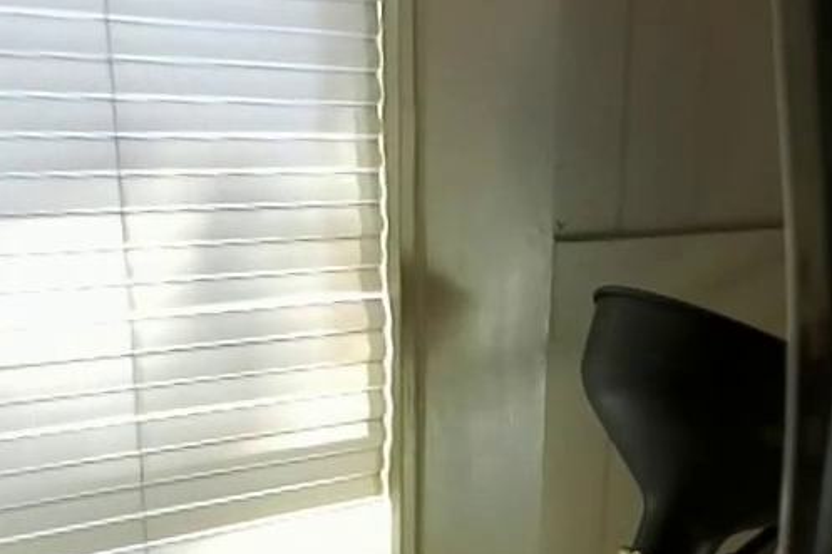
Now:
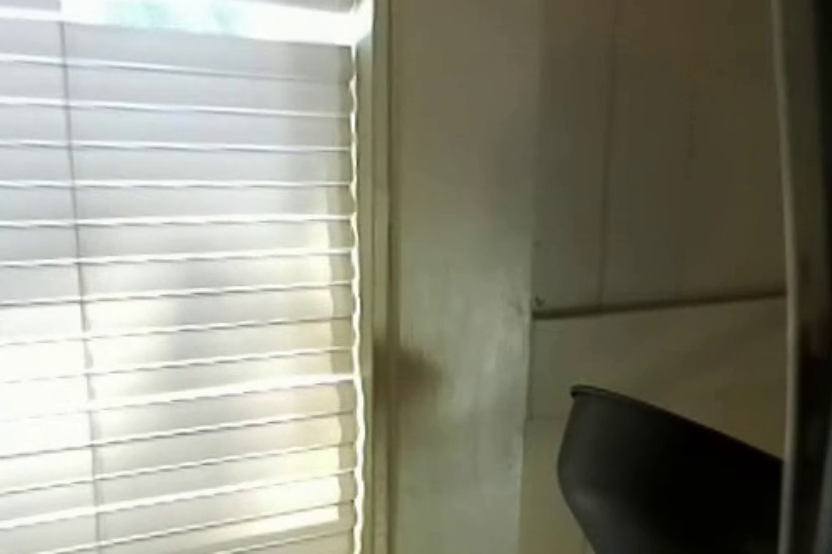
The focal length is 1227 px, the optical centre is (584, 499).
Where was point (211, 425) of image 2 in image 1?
[246, 339]
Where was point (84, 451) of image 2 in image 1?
[125, 360]
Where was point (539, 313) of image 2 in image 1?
[561, 236]
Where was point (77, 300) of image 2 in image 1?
[118, 211]
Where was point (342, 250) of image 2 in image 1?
[370, 169]
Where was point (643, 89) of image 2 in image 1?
[661, 16]
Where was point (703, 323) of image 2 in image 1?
[721, 252]
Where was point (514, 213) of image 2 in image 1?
[536, 136]
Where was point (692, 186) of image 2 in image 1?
[709, 115]
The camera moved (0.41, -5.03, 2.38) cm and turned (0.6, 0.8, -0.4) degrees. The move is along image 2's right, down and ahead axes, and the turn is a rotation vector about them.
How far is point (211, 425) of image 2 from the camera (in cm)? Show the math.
Same point in image 1: (246, 339)
Lens distortion: small
With the camera's turn undone = (246, 339) rotated by (-0.6, -0.8, 0.4) degrees = (229, 349)
Shift in y = 349 − 425 = -76 px
Pixels from centre = 349 − 499 = -150 px
Depth = (focal length × move down − pixels from centre × move ahead) / shift = (1227 × (-5.03) − (-150) × 2.38) / (-76) = (-6171.81 − (-357)) / (-76) = -5814.81 / (-76) = 76.5 cm
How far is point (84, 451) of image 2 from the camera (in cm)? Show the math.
Same point in image 1: (125, 360)
Lens distortion: small
With the camera's turn undone = (125, 360) rotated by (-0.6, -0.8, 0.4) degrees = (107, 369)
Shift in y = 369 − 451 = -82 px
Pixels from centre = 369 − 499 = -130 px
Depth = (focal length × move down − pixels from centre × move ahead) / shift = (1227 × (-5.03) − (-130) × 2.38) / (-82) = (-6171.81 − (-309.4)) / (-82) = -5862.41 / (-82) = 71.5 cm
